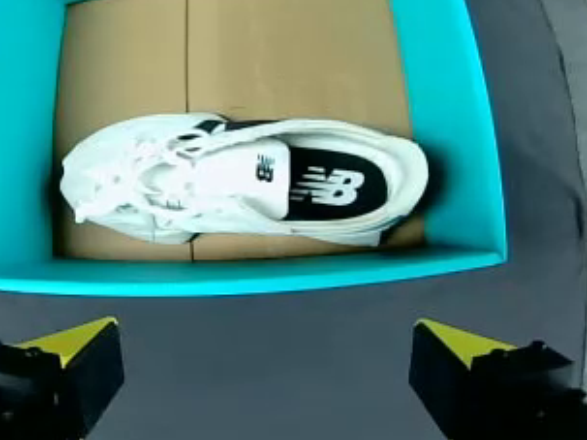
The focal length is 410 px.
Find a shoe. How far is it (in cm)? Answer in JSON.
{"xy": [154, 177], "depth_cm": 28.2}
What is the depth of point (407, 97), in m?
0.369
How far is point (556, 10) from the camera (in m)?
0.386
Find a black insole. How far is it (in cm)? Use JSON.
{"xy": [336, 185], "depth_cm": 31.3}
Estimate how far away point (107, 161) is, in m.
0.299
